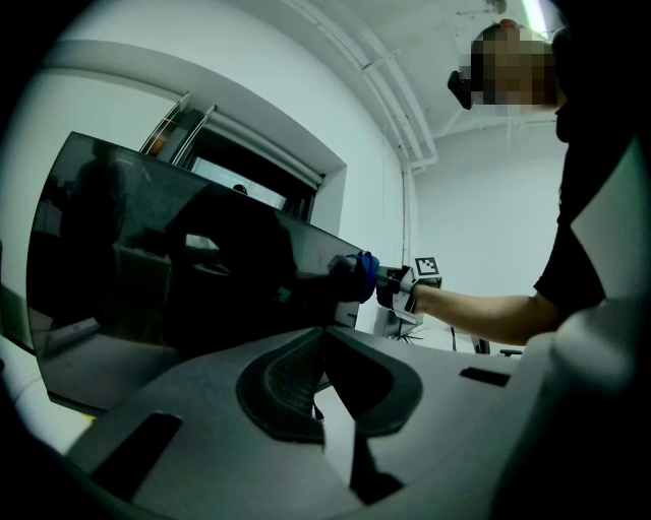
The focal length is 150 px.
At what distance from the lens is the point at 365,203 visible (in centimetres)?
92.3

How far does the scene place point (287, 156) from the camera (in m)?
0.714

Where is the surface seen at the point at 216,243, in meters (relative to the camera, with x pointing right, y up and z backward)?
(-0.136, 0.015, -0.170)

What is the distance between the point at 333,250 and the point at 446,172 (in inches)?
89.06

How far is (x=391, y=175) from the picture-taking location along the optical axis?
1.348 m

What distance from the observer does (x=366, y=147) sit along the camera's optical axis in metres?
1.002

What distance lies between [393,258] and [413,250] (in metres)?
0.453

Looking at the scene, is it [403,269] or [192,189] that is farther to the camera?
[403,269]

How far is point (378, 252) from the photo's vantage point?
1.041m

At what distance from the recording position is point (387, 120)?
1238 mm

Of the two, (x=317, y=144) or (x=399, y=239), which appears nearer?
(x=317, y=144)

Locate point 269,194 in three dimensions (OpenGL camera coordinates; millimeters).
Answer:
(-325, 360, -842)

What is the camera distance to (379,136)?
125.6 centimetres

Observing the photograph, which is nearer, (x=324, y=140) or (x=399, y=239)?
(x=324, y=140)

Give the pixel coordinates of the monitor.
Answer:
(174, 289)

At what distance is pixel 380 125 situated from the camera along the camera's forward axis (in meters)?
1.313

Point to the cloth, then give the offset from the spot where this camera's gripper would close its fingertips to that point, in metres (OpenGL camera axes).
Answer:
[366, 277], offset (0.098, -0.003, -0.262)

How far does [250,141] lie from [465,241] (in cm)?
206.4

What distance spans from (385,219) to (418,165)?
3.834ft
